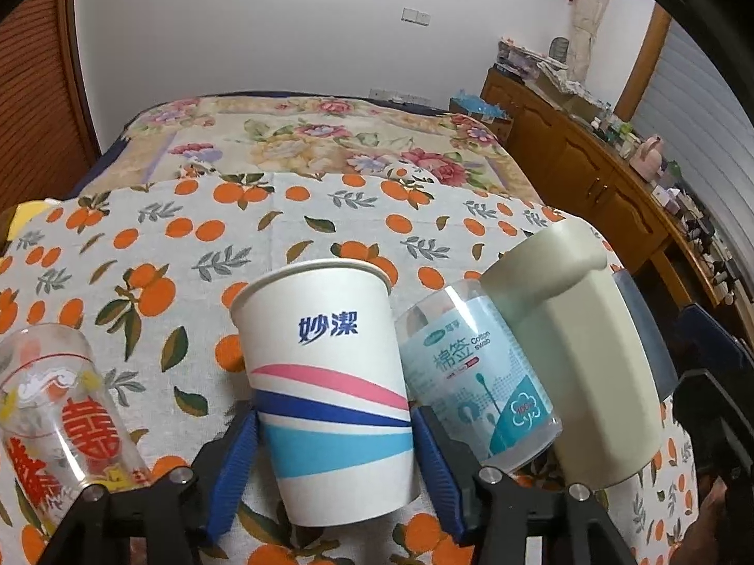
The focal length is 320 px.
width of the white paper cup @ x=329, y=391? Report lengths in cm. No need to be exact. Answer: 5cm
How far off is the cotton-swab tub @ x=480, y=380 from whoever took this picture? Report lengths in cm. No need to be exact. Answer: 11cm
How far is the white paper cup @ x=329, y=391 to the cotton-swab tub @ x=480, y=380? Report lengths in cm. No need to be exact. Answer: 6cm
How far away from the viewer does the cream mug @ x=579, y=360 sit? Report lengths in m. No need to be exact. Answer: 0.11m
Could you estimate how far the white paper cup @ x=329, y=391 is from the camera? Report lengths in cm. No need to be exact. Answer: 9cm
